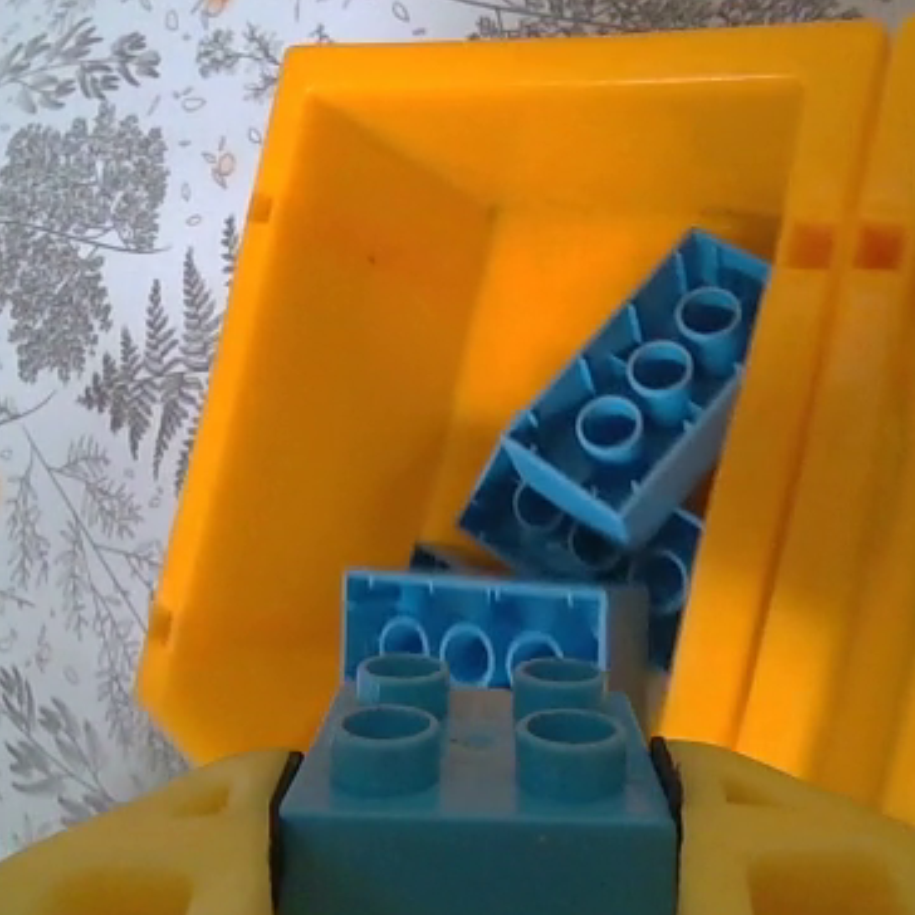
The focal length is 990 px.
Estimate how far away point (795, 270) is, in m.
0.143
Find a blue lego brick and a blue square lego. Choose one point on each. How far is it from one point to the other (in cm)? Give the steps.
Blue lego brick: pixel (481, 858), depth: about 6.8 cm
Blue square lego: pixel (486, 624), depth: about 19.6 cm
Difference in the image plane: about 1.0 cm
Depth difference = 19.6 - 6.8 = 12.8 cm
Distance = sqrt(difference in the image plane^2 + depth difference^2) = sqrt(1.0^2 + 12.8^2) = 12.8 cm
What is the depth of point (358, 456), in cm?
23.3
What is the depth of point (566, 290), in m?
0.248
